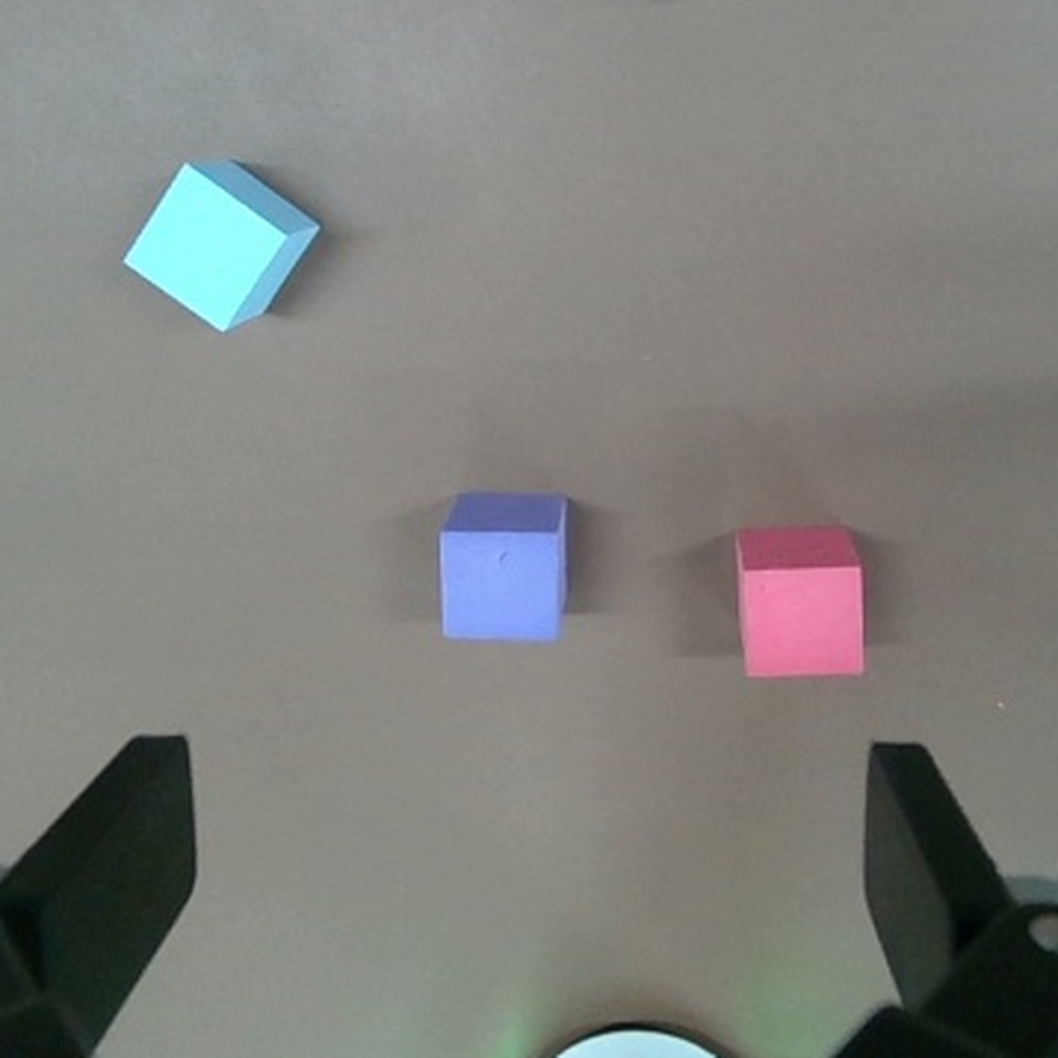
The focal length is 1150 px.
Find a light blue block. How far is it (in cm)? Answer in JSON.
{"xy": [220, 243], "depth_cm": 55.8}
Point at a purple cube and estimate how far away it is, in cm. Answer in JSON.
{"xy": [503, 539], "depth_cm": 58.6}
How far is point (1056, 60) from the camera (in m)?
0.58
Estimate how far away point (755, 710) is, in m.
0.66
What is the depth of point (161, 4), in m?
0.59
